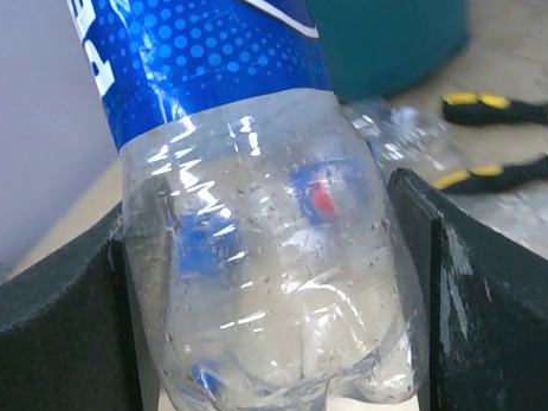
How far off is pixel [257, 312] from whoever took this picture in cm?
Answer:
around 10.4 cm
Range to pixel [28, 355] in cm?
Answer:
around 7.0 cm
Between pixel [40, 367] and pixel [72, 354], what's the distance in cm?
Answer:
around 0.9 cm
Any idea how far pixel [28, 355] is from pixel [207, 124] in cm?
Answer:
around 6.2 cm
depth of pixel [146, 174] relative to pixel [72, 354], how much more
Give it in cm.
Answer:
around 3.2 cm
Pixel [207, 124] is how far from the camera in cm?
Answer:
around 11.4 cm
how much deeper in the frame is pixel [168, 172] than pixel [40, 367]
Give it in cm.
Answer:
around 3.9 cm
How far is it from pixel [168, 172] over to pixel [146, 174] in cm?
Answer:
around 0.6 cm
